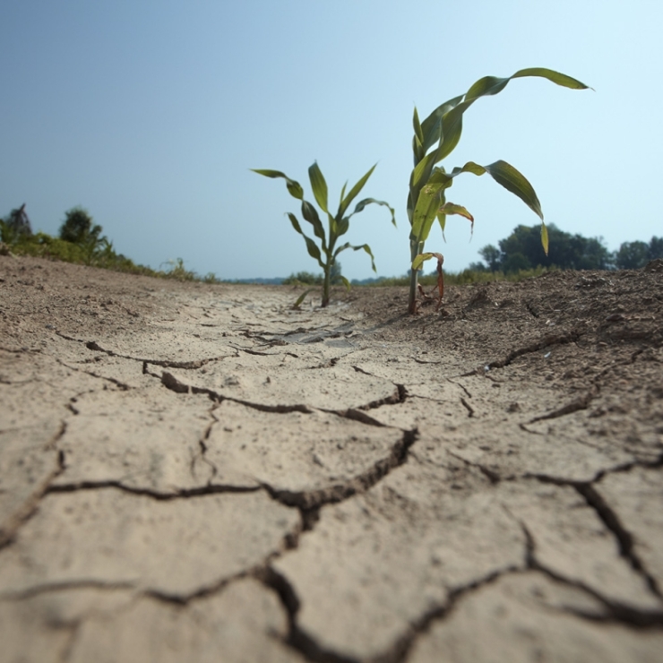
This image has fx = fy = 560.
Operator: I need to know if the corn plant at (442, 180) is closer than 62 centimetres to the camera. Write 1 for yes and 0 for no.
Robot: 0
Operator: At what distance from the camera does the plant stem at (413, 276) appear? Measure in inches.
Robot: 41
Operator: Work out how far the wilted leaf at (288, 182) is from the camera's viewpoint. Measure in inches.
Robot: 49
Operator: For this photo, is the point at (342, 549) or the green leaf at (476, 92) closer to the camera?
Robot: point at (342, 549)
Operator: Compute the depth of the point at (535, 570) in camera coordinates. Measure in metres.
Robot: 0.43
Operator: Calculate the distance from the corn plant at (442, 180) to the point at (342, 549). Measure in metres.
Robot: 0.65
